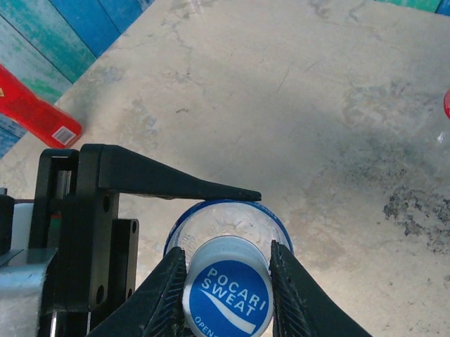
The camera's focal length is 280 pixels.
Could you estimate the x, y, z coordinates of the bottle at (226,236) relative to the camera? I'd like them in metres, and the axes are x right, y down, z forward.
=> (0.000, 0.025, 0.099)
